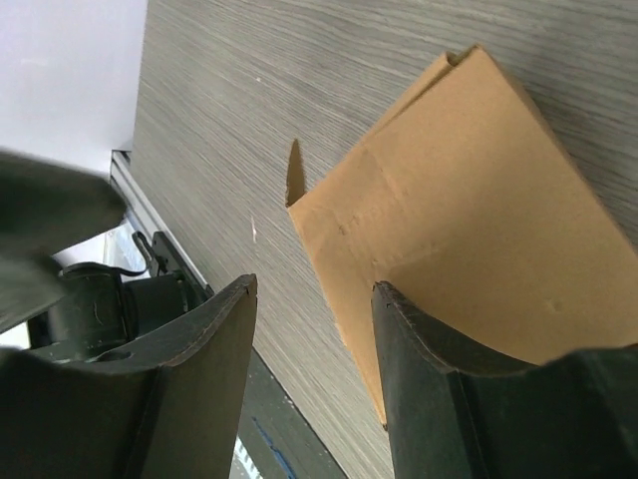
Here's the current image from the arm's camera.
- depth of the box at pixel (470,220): 5 in
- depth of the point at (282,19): 11 in
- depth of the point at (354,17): 9 in
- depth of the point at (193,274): 17 in
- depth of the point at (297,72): 11 in
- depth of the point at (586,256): 4 in
